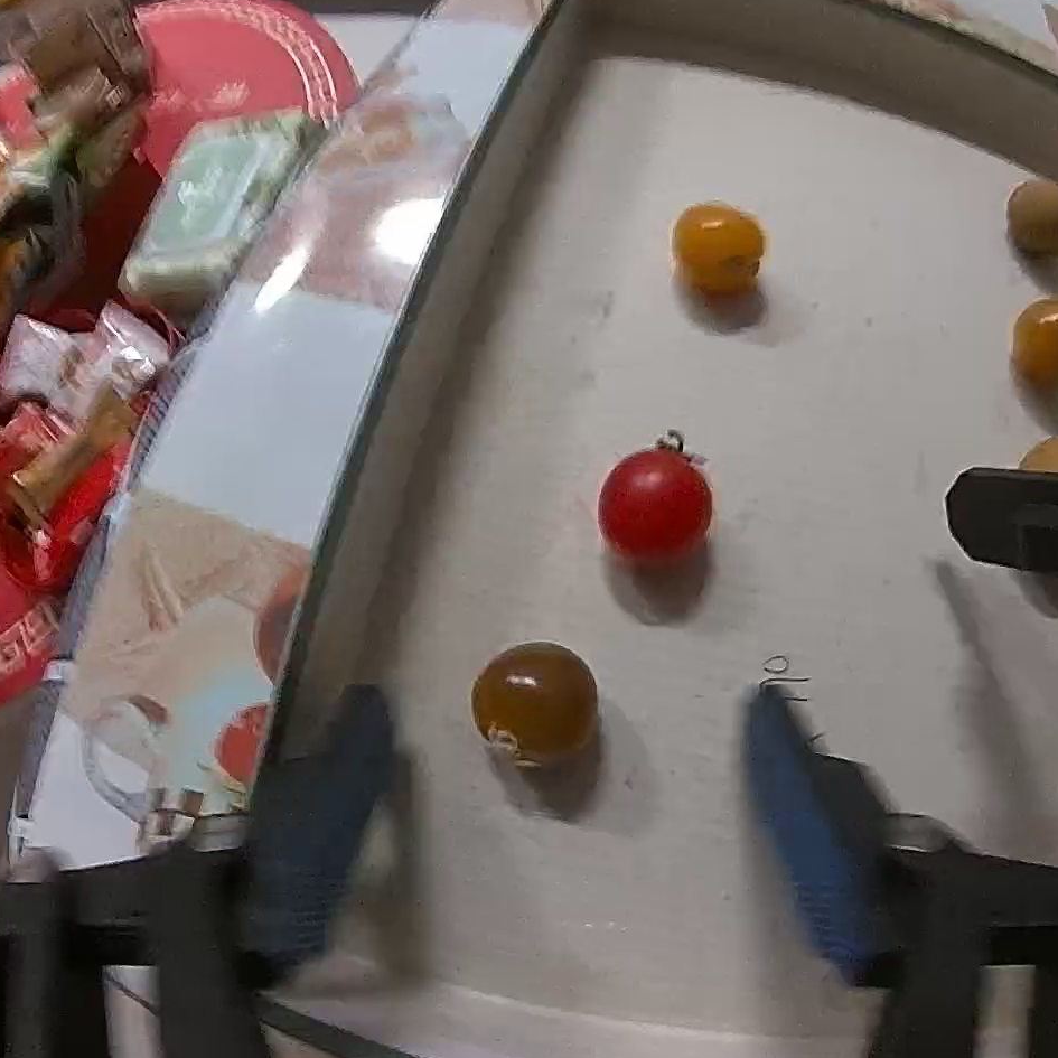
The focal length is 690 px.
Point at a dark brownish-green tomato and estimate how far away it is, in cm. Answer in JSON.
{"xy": [533, 695], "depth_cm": 11.0}
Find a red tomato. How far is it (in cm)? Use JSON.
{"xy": [651, 498], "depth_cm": 12.3}
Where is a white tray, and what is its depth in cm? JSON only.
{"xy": [589, 933], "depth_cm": 11.8}
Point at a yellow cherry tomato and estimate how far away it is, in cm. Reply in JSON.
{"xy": [719, 246], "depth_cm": 14.4}
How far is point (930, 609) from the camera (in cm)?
13.5
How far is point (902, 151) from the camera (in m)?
0.177
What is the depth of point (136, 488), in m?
0.151
